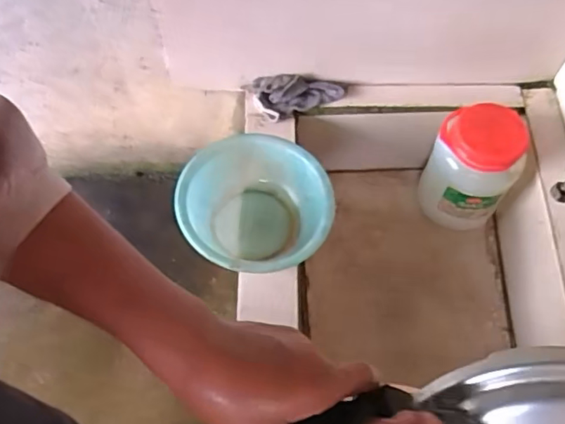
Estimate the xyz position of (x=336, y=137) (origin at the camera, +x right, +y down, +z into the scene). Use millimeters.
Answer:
(122, -169, 1264)

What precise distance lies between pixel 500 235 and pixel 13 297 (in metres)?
1.12

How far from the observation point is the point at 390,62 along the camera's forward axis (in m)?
1.16

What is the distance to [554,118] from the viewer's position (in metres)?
1.13

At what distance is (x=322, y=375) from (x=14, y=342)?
1123 mm

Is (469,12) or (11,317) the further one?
(11,317)

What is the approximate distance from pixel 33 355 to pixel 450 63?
1.11 m

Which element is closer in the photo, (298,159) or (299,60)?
(298,159)

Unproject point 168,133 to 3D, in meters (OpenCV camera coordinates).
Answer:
(-0.271, -0.188, 1.320)

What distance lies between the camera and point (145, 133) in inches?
52.06

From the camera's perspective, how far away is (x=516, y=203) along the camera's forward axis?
1.16m

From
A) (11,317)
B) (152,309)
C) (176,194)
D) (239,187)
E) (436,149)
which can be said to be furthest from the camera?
(11,317)

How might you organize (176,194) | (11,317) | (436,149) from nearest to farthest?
1. (176,194)
2. (436,149)
3. (11,317)

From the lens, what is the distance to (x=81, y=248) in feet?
1.17

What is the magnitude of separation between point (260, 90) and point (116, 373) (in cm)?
71.2

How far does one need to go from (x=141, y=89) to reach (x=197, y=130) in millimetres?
168

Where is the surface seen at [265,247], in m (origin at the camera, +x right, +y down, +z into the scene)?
(-0.031, 0.064, 0.994)

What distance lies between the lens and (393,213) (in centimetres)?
127.1

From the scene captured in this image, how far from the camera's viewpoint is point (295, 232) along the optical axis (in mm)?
995

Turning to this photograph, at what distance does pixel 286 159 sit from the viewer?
3.223 feet

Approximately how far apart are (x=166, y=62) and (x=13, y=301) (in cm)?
66.1

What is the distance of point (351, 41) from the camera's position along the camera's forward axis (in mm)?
1118

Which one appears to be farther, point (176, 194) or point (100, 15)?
point (100, 15)
